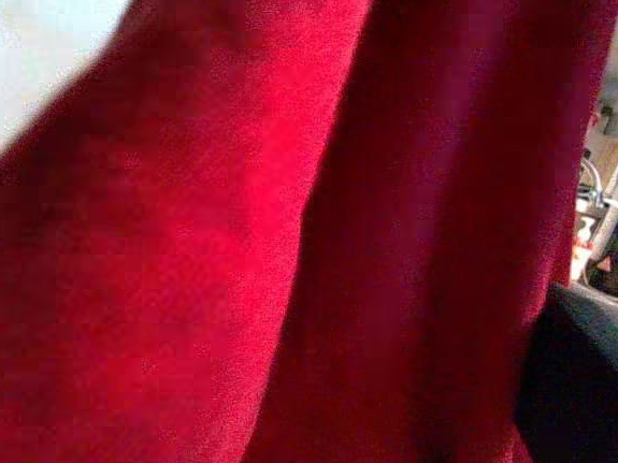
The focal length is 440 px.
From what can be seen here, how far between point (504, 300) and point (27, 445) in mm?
89

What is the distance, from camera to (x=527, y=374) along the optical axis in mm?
79

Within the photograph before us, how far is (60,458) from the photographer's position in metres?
0.073

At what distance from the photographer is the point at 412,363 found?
8.6 centimetres

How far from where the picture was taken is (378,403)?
0.282 feet

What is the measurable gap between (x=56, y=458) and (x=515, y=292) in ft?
0.283

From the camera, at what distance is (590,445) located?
0.244 ft

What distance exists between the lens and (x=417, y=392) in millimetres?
86

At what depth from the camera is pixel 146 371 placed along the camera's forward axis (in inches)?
3.10

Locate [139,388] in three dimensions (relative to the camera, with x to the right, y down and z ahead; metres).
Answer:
(-0.031, 0.028, 0.077)

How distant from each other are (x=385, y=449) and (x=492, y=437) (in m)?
0.020

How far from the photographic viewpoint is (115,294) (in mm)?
82

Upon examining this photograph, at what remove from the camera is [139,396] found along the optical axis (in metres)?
0.077

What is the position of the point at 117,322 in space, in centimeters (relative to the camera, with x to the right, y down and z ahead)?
(-3.6, 1.7, 8.1)

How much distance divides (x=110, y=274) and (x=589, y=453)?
0.091 meters

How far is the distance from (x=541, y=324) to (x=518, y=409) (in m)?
0.016

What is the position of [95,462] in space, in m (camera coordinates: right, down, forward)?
(-0.037, 0.039, 0.073)

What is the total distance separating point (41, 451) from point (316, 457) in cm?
5.0
